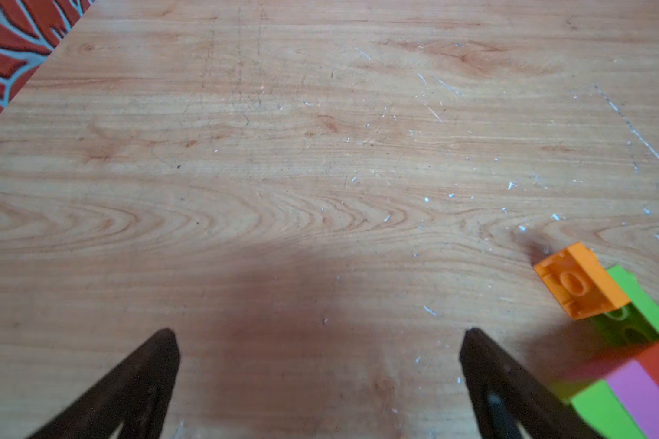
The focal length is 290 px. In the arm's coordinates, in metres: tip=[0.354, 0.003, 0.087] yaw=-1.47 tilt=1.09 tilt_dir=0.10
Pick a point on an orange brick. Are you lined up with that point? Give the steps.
Orange brick: pixel (585, 290)
Where the gripper would land if lowered straight down: (319, 366)
Offset right in the image ≈ 0.143 m
Offset up in the image ≈ 0.030 m
Image right, in the arm's axes = (cos(yaw), sin(yaw)) = (cos(-1.47), sin(-1.47)) = (0.101, -0.995)
Image up, in the arm's axes = (-sin(yaw), cos(yaw)) = (0.995, 0.101)
Move = offset right × image right + offset up × image up = 0.143 × (0.101, -0.995) + 0.030 × (0.995, 0.101) = (0.044, -0.139) m
New position = tip + move = (0.354, 0.003) + (0.044, -0.139) = (0.398, -0.136) m
Length of the move = √(0.044² + (-0.139)²) = 0.146 m
Lined up (within 0.02 m)? 0.146 ≥ 0.02, so no
